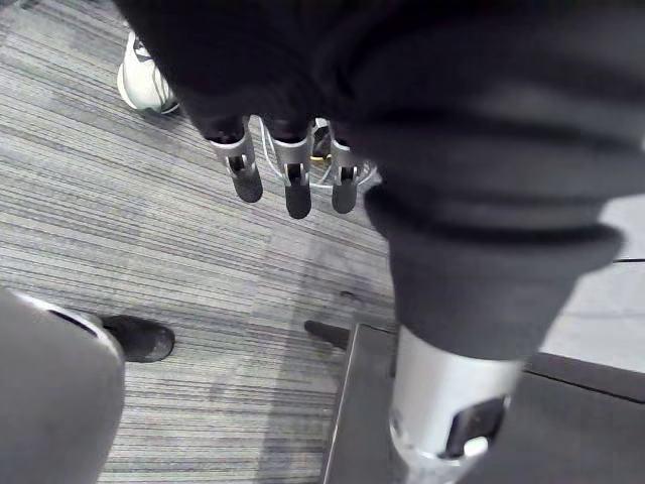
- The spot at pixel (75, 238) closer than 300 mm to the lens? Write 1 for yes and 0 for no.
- 0
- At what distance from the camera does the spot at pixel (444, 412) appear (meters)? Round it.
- Close to 0.07 m.
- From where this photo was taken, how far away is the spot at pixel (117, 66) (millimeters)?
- I'd estimate 538 mm.
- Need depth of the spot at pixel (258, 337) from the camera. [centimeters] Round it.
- It's 62 cm away.
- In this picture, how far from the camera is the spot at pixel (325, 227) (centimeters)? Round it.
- Approximately 70 cm.
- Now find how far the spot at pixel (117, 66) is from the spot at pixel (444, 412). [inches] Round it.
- Looks like 28 in.
